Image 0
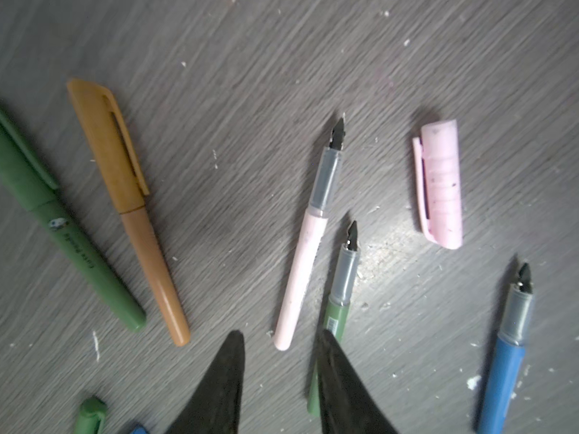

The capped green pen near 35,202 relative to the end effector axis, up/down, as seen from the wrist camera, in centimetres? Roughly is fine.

Nudge it 4 cm up.

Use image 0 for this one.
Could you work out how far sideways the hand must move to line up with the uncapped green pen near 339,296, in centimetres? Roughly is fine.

It comes to 3 cm right.

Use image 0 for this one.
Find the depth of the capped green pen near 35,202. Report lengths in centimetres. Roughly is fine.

Close to 12 cm.

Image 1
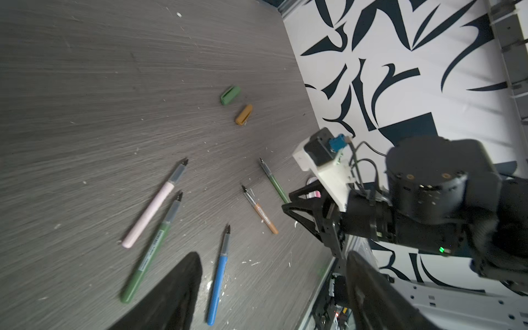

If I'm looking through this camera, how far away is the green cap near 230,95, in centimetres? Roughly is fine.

That's 37 cm.

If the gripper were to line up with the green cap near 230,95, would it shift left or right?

Left, that's it.

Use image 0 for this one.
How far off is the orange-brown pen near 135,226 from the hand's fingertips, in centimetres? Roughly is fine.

Looks like 9 cm.

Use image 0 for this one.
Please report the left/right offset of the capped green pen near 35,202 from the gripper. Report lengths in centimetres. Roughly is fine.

About 12 cm left, I think.

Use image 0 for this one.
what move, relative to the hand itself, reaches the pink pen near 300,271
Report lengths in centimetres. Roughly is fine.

1 cm right, 0 cm up and 4 cm forward in the gripper frame.

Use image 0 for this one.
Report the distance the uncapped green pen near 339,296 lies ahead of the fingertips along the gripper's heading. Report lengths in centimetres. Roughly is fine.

3 cm in the pointing direction.

